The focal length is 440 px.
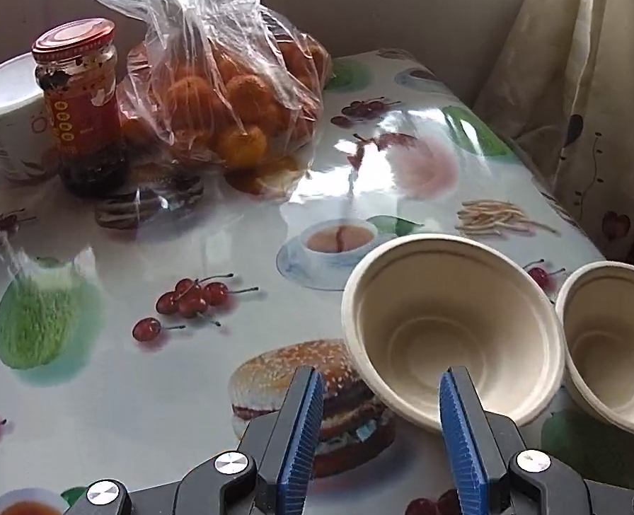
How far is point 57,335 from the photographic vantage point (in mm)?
248

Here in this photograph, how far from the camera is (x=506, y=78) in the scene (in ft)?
2.046

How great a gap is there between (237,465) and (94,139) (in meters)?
0.299

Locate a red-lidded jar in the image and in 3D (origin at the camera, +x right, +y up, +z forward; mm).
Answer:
[78, 105], at (-177, 110, 272)

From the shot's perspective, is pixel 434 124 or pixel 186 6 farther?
pixel 434 124

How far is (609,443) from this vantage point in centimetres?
22.8

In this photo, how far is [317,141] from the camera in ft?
1.342

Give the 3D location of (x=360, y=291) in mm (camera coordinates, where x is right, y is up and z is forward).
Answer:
(24, -18, 239)

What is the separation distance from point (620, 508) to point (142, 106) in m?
0.400

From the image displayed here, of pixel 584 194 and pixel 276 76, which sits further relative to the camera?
pixel 584 194

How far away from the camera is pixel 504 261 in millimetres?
259

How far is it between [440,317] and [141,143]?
0.283 m

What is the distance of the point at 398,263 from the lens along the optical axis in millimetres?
260

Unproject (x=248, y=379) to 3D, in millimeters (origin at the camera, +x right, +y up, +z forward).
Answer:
(-41, -70, 247)

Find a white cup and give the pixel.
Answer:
[2,112]

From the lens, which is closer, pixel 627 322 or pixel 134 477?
pixel 134 477

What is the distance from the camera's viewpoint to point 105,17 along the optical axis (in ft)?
1.457

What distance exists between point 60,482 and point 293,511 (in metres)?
0.196

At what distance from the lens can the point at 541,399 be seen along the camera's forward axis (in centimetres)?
19.7
